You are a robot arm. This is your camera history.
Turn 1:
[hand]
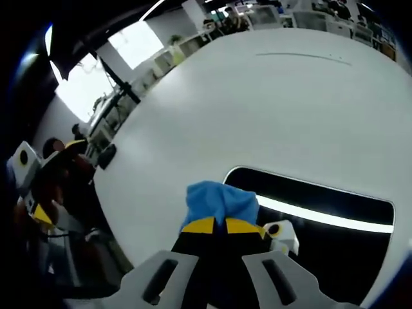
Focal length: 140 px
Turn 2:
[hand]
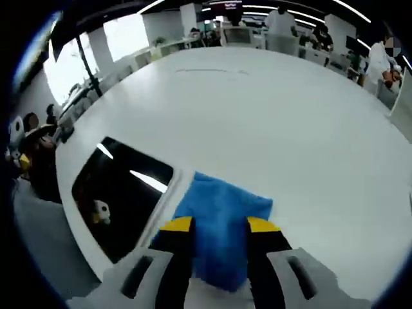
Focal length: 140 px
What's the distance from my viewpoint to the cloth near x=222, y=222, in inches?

4

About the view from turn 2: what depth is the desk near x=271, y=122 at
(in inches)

8

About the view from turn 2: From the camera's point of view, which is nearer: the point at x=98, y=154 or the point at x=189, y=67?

point at x=98, y=154

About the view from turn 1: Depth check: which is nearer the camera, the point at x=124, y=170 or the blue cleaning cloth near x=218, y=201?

blue cleaning cloth near x=218, y=201

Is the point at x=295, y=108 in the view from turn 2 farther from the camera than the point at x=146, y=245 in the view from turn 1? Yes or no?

yes

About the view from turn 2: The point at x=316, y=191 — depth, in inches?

5

